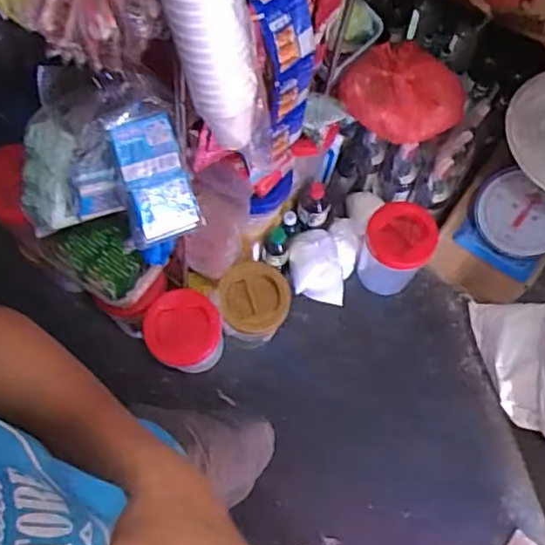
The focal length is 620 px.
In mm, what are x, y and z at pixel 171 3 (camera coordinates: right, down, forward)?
(-98, -261, 593)

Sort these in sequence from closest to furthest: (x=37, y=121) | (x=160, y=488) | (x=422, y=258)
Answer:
(x=160, y=488) → (x=37, y=121) → (x=422, y=258)

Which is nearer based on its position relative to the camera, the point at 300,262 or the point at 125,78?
the point at 125,78

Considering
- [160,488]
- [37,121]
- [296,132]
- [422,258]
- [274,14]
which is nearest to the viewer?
[160,488]

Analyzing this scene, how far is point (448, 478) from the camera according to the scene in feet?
4.595

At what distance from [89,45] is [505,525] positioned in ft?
4.209

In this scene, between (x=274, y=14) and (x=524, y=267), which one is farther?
(x=524, y=267)

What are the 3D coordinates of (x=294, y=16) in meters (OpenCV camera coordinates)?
(0.031, -0.371, 0.889)

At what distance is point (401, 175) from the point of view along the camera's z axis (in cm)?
146.8

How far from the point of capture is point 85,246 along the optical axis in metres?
1.201

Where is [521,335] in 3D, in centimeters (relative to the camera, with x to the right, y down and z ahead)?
(56.8, 14.3, 140.8)

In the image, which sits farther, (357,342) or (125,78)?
(357,342)

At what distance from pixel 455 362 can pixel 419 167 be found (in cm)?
48.3

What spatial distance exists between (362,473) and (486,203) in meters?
0.675

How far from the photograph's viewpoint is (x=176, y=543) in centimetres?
32.2

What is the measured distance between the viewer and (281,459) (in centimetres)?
142.4

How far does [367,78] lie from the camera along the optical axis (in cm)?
135.3

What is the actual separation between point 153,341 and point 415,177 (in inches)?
29.33

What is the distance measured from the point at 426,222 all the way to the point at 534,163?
0.273 m

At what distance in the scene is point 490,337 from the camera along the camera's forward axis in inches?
57.84

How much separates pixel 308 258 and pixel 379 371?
324 mm

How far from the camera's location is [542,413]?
4.504 ft

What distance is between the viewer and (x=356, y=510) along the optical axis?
1.395 meters
